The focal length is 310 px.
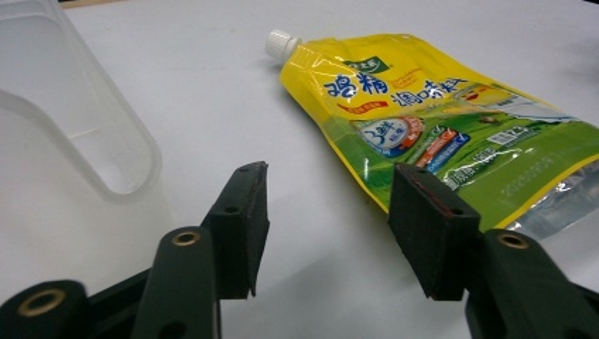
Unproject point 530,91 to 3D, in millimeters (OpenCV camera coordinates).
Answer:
(172, -59, 227)

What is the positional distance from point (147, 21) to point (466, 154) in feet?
0.96

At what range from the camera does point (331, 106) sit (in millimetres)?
176

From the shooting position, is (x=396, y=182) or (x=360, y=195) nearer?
(x=396, y=182)

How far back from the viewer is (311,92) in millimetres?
182

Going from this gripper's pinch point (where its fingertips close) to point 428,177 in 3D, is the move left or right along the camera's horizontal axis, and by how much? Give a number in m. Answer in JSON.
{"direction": "right", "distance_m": 0.028}

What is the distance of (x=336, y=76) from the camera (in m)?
0.21

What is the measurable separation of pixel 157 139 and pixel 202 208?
5.9 cm

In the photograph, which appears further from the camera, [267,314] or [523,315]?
[267,314]

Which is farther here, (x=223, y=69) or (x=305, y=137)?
(x=223, y=69)

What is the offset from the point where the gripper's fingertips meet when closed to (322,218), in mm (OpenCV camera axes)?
(1, 15, 28)

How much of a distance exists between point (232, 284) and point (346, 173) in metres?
0.10

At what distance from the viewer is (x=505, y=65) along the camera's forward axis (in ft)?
0.83

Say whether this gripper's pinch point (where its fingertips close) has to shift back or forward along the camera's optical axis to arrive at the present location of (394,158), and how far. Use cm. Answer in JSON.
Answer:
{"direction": "forward", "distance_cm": 3.5}

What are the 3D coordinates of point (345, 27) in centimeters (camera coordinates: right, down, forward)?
(4.4, -13.6, 29.3)

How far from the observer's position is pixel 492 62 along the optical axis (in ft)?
0.84

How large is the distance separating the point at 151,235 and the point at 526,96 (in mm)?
221

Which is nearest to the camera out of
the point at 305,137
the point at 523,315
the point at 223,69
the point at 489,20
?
the point at 523,315

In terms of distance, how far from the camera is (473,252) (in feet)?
0.23

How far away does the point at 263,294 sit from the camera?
0.381 ft

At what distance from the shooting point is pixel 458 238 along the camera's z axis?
0.07m

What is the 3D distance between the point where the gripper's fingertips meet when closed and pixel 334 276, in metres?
0.04

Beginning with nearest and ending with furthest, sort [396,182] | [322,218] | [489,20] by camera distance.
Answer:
[396,182], [322,218], [489,20]

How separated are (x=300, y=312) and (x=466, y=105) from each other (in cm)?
14.8

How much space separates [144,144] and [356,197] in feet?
0.39

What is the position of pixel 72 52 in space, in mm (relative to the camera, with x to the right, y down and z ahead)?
(-170, -88, 228)

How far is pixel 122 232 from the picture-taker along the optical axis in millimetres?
130
